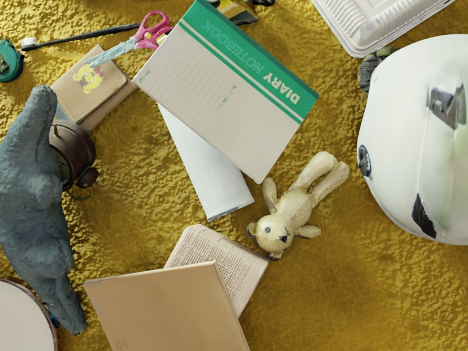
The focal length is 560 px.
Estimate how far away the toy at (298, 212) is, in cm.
72.2
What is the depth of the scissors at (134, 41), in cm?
78.3
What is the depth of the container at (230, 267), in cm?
72.2
